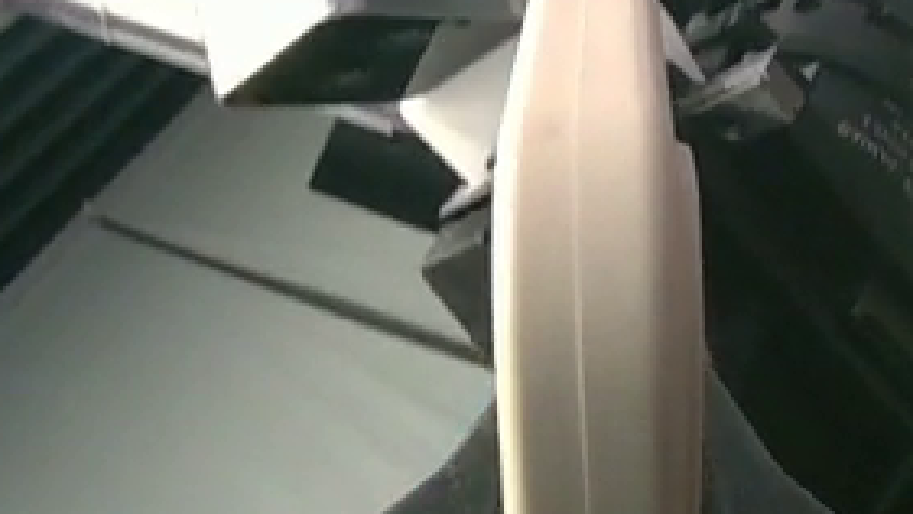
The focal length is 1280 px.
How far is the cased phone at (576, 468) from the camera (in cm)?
8.4
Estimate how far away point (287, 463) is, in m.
3.19
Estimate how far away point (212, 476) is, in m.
3.16
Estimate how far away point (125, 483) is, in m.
3.14
